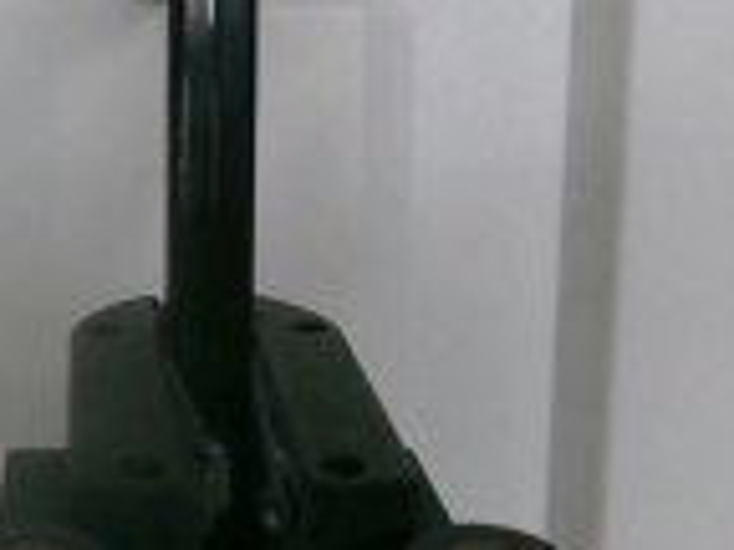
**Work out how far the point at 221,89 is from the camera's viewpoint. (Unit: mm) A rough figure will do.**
91 mm

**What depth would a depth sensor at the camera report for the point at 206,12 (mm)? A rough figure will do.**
90 mm

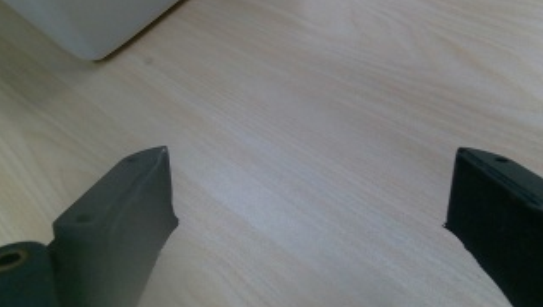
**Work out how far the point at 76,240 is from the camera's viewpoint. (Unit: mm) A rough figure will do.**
64 mm

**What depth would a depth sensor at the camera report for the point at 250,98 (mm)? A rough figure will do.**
210 mm

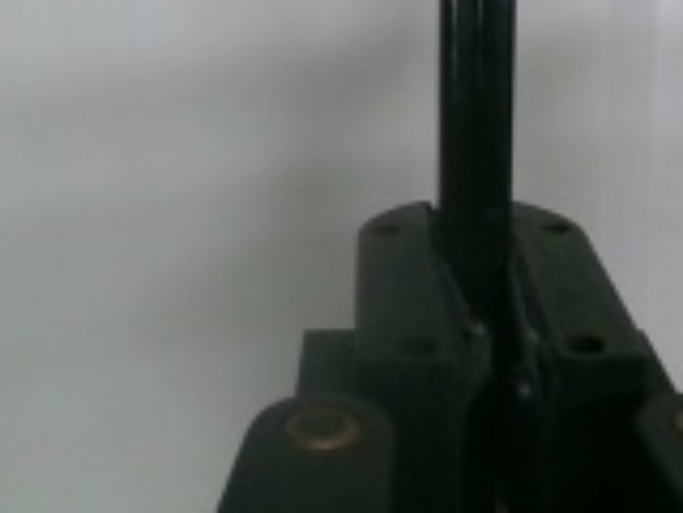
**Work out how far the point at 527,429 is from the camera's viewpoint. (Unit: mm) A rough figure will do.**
83 mm

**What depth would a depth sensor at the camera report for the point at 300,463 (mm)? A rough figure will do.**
70 mm

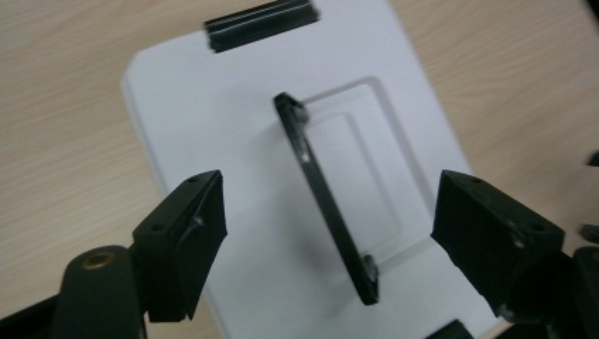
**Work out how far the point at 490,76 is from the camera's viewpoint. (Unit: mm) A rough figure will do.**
374 mm

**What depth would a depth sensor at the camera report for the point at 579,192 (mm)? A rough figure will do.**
378 mm

